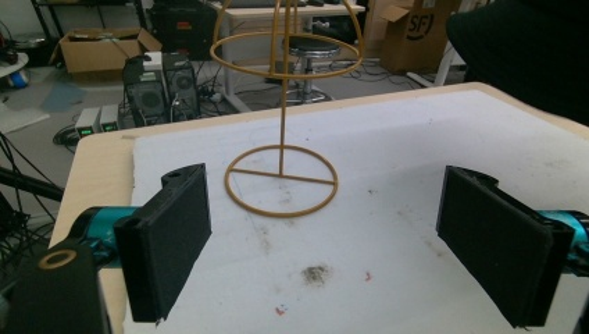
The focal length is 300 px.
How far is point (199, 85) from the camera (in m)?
2.130
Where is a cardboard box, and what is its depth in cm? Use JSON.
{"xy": [95, 50], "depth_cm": 213.6}
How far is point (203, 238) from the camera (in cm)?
9.5
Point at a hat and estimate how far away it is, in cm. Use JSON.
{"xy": [520, 38], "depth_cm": 24.0}
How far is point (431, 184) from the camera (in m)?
0.439
